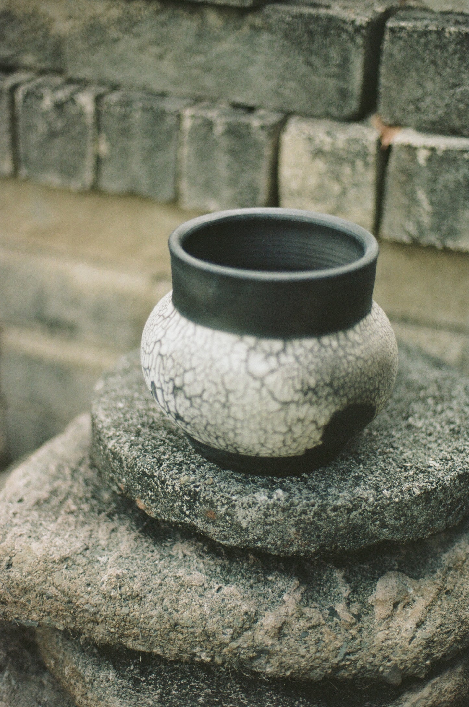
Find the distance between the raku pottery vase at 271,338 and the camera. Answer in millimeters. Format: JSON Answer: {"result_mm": 566}
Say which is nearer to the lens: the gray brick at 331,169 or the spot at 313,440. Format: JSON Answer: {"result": "spot at 313,440"}
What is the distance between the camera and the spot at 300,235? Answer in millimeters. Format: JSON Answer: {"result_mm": 652}
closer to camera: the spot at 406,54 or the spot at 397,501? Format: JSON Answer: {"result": "spot at 397,501"}
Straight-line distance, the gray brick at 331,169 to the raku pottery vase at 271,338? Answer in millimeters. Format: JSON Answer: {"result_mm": 292}
